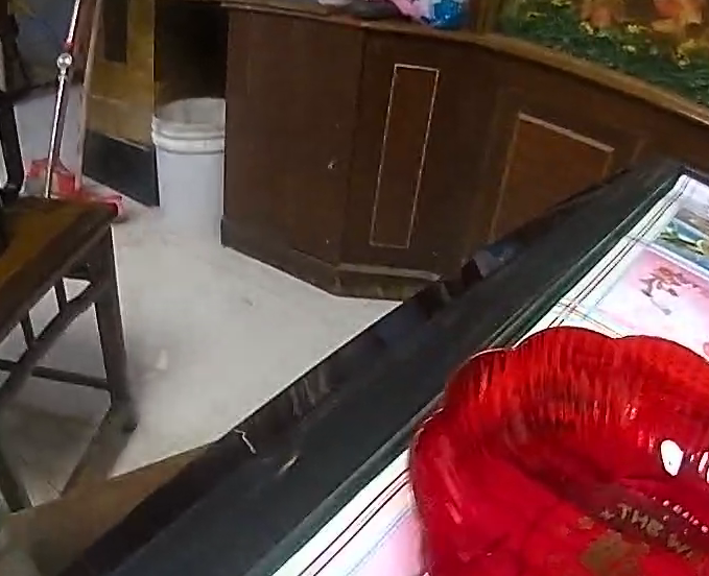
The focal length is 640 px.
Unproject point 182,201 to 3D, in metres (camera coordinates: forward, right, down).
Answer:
(1.870, -0.505, -0.272)

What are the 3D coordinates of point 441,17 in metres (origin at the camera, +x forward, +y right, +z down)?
(1.344, 0.182, -0.615)

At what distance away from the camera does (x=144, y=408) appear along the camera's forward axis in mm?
1263

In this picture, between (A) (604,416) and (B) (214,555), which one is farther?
(A) (604,416)

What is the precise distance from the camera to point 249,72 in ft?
5.11

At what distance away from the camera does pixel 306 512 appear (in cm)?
20.8

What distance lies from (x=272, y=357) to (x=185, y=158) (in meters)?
0.70

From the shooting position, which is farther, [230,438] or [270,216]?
[270,216]

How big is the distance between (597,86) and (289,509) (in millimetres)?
1266

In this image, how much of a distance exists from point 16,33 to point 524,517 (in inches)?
150.73

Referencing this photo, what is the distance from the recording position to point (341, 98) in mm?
1438

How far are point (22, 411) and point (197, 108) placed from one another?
3.462 feet

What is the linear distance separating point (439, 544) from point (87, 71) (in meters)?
2.09

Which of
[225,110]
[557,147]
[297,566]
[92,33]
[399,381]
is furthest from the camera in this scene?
[92,33]

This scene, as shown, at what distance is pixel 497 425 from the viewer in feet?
0.83

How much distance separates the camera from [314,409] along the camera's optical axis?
25.8 cm

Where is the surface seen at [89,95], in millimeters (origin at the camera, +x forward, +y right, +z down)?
(2030, -891, -707)

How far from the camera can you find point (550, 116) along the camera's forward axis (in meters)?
1.33

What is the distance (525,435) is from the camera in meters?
0.25

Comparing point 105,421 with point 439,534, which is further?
point 105,421

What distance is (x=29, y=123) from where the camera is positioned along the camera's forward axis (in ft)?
9.08

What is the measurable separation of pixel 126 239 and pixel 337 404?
1740 mm

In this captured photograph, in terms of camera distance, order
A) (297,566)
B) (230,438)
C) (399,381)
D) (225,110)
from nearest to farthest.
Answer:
1. (297,566)
2. (230,438)
3. (399,381)
4. (225,110)
